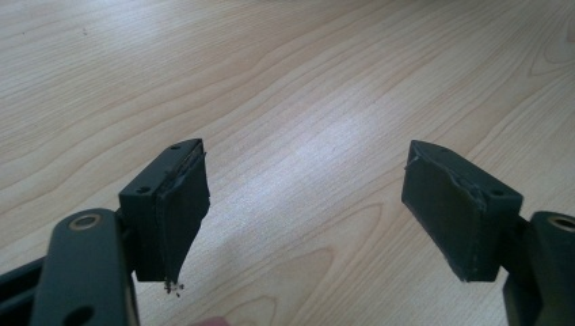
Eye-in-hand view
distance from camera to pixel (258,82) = 196mm
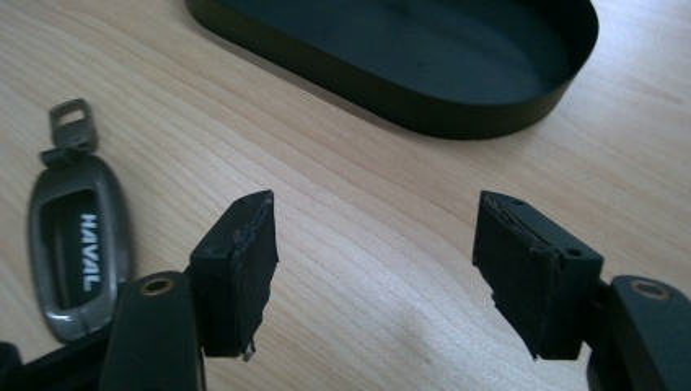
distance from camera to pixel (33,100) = 220mm
